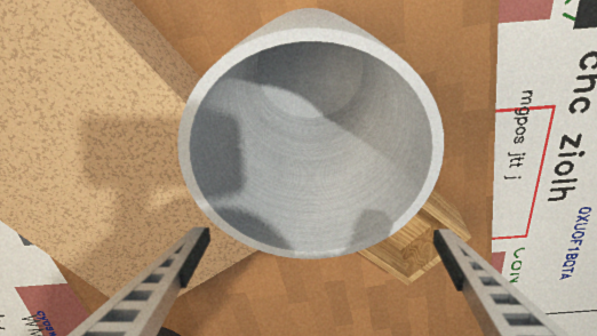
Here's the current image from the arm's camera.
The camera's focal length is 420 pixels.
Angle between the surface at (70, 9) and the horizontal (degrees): 0°
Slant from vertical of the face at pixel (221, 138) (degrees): 7°
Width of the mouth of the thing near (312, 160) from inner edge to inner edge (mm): 86 millimeters
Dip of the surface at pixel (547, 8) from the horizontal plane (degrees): 0°
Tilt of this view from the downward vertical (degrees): 32°
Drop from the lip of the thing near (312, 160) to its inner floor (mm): 100 millimeters
